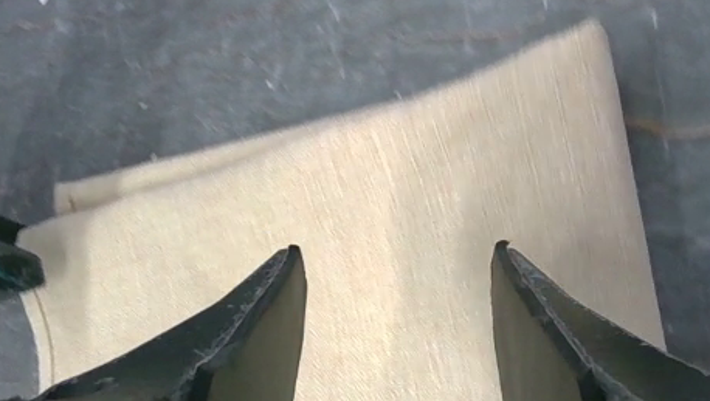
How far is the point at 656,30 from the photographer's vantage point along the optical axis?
0.179 meters

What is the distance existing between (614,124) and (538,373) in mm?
95

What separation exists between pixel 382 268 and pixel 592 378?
0.129m

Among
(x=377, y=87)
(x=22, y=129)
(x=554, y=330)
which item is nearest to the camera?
(x=554, y=330)

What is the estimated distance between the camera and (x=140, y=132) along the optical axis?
29.2cm

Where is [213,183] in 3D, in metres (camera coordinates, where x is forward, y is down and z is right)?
(0.247, -0.006, -0.051)

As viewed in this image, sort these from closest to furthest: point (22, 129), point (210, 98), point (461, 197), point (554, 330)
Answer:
1. point (554, 330)
2. point (461, 197)
3. point (210, 98)
4. point (22, 129)

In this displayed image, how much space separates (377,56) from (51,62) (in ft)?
0.629

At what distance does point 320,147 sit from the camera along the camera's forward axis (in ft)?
0.730

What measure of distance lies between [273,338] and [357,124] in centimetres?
11.4

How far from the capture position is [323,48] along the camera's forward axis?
24.4cm

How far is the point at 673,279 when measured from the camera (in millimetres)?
166

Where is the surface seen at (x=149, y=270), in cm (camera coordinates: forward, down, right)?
(26.0, 2.6, -7.7)

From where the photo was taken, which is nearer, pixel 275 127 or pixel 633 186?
pixel 633 186

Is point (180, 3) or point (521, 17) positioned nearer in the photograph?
point (521, 17)

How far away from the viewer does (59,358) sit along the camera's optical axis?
0.285 metres

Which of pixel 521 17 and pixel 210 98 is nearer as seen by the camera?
pixel 521 17

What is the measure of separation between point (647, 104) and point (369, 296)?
0.322ft

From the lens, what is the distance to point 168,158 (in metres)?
0.277

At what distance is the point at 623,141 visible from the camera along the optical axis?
17.0 cm

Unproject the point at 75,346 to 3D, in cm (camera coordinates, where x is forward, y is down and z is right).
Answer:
(28.0, 5.9, -11.2)

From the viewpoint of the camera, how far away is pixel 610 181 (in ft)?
0.551

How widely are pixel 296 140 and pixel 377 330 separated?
0.234 feet
